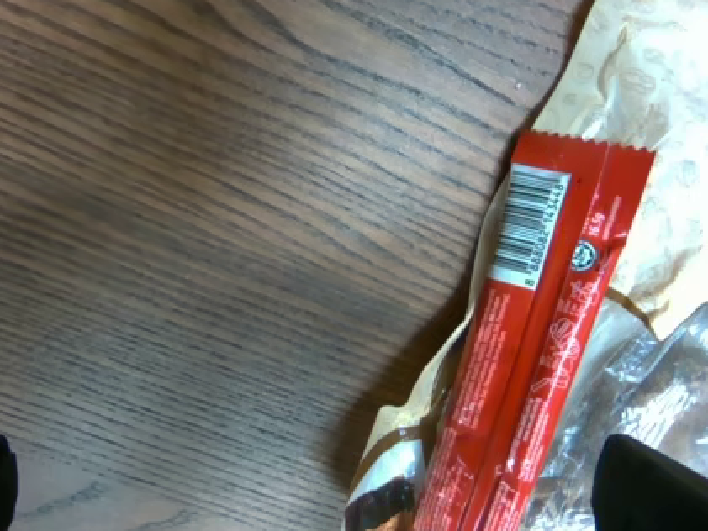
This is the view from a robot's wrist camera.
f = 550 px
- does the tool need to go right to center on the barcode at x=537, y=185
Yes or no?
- Yes.
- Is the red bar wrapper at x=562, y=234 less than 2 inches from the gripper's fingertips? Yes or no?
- No.
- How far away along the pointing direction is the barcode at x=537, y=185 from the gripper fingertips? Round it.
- 7 centimetres.
